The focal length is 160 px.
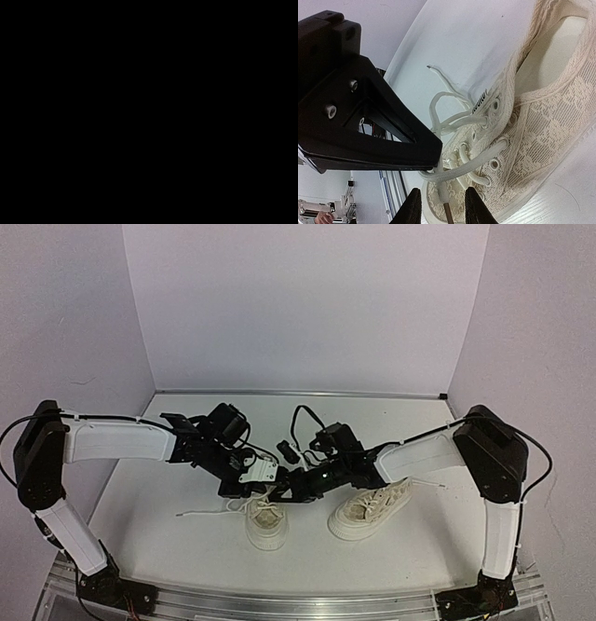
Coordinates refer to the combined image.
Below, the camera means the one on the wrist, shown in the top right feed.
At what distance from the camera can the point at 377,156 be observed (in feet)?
0.23

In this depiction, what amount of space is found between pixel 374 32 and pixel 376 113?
18.57 inches

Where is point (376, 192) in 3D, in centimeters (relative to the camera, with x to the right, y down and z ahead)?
(-18.7, 22.4, 38.3)

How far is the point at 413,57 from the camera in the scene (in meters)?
0.38

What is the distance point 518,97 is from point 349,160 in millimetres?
97

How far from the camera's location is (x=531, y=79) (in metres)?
0.10

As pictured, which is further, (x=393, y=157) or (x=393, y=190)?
(x=393, y=190)

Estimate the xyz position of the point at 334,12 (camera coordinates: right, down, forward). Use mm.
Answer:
(-65, -58, 67)

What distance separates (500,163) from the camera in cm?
9.5

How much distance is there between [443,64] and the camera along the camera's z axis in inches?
10.58

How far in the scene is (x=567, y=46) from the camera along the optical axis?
0.279 ft

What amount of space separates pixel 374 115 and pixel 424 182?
0.322 ft

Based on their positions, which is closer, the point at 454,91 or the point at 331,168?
the point at 331,168

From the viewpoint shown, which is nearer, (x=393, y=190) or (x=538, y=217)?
(x=538, y=217)

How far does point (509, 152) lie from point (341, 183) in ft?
6.47

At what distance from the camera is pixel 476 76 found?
0.20 m

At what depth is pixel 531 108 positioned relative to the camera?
78mm
